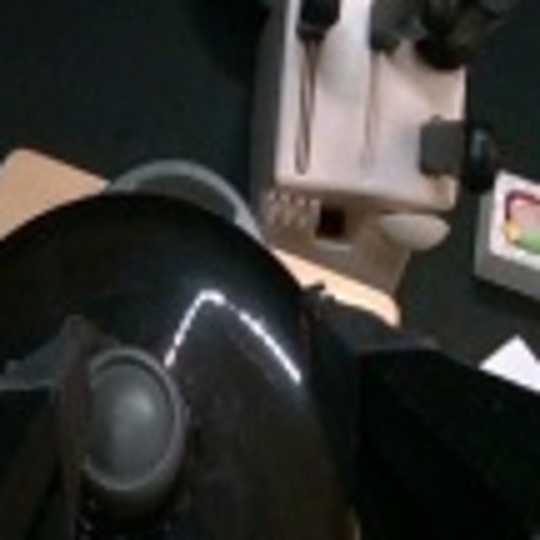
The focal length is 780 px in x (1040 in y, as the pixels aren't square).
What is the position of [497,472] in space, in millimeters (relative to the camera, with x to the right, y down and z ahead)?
(24, 16, 87)

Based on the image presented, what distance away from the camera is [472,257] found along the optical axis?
485 mm

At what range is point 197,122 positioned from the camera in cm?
50.6

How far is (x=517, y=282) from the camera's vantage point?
0.473 metres

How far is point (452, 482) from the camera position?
9.3 cm

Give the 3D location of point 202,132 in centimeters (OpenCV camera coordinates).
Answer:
(-4.5, -6.7, 50.4)

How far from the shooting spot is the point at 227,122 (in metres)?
0.507

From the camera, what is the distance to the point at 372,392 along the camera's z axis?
0.118m

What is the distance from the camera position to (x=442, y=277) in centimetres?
47.9

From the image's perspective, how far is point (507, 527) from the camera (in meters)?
0.082

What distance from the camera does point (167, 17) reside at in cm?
53.8
